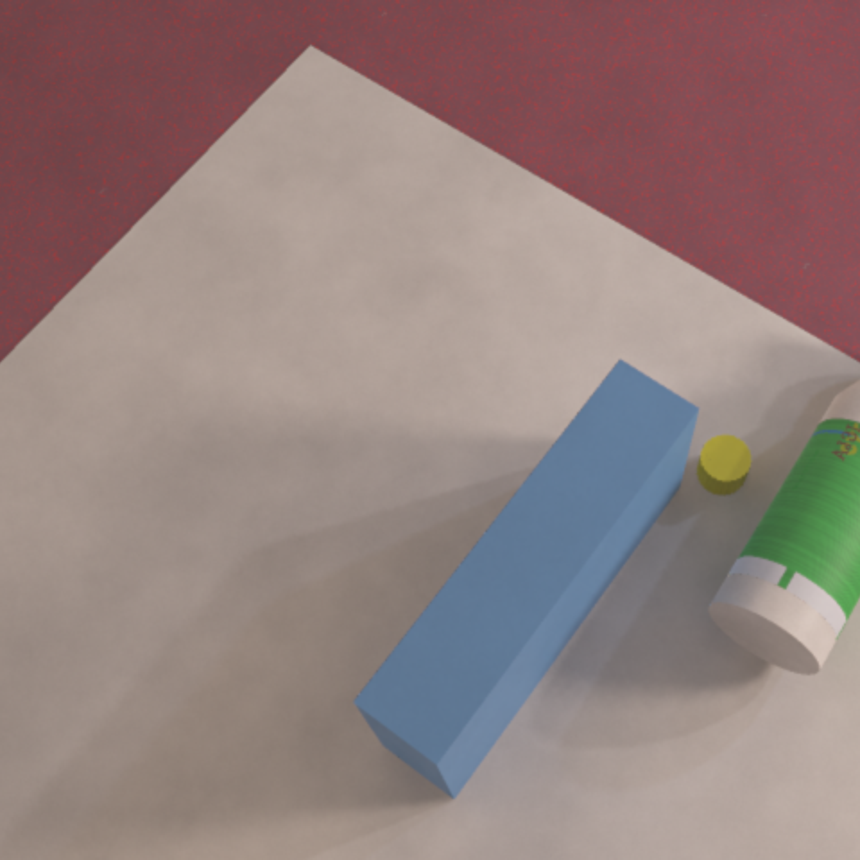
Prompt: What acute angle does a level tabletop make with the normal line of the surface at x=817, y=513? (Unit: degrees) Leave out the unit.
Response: 76

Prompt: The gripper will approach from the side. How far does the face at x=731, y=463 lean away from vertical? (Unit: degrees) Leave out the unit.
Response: 90

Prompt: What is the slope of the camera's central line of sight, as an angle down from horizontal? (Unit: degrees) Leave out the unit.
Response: 65

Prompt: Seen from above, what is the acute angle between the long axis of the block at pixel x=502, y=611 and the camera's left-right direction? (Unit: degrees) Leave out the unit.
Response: 52

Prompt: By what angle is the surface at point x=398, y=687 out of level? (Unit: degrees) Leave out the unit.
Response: 0

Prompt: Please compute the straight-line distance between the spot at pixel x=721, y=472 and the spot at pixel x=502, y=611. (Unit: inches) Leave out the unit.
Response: 5.8

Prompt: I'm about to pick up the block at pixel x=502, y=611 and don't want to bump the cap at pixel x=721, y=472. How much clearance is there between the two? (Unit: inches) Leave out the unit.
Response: 0.4

